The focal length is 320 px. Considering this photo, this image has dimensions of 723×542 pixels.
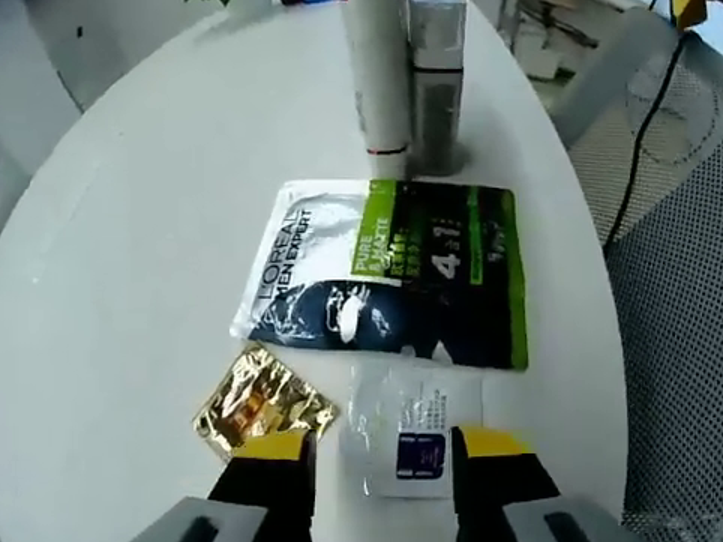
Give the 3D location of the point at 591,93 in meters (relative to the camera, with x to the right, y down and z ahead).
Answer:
(0.207, -0.168, 0.199)

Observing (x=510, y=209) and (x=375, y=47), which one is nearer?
(x=375, y=47)

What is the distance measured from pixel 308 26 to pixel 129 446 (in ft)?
2.22

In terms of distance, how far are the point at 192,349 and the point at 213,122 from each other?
0.863ft

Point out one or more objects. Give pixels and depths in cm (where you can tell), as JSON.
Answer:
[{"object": "small clear sachet", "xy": [408, 425]}, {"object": "gold foil sachet", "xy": [258, 403], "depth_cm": 14.8}, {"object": "white table", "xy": [119, 269], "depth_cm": 21.4}]

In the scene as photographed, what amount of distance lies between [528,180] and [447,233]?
8.5 cm

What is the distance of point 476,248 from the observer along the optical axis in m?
0.17

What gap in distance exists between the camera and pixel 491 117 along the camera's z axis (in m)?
0.24

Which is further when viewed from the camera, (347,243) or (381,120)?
(347,243)

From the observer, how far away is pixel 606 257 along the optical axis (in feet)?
0.61

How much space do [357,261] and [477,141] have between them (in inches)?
5.67

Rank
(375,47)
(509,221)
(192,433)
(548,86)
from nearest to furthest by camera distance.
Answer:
1. (375,47)
2. (192,433)
3. (509,221)
4. (548,86)

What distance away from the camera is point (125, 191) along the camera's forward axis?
27.3 cm

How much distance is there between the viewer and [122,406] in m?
0.15

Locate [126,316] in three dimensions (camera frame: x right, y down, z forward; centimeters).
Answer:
(-17.7, 3.0, 18.9)

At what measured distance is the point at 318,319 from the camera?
0.16 meters

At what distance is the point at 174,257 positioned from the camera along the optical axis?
0.680 ft

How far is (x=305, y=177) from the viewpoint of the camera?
22.5 centimetres
